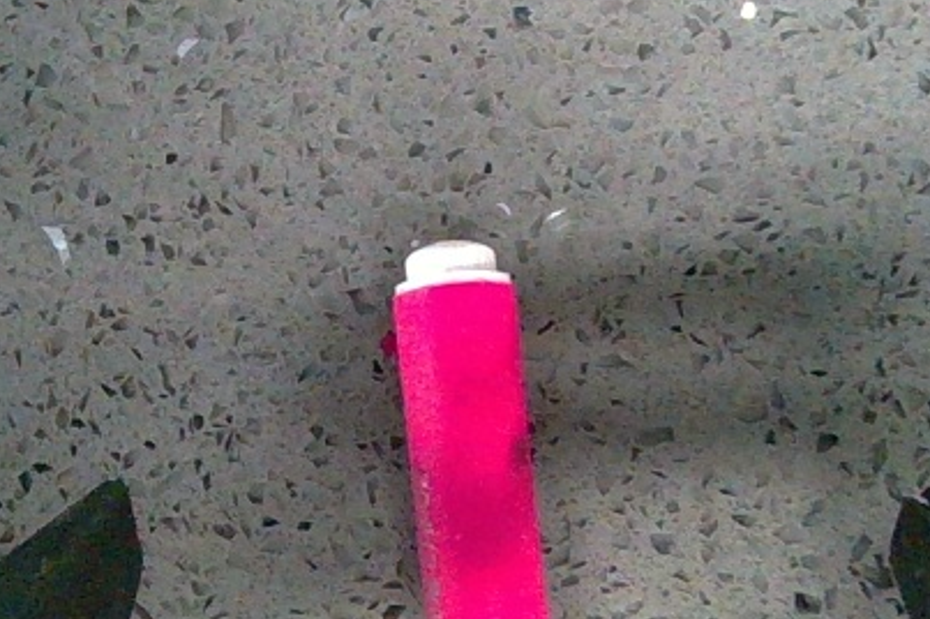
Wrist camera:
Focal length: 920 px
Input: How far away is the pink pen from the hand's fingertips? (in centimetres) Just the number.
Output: 0.9
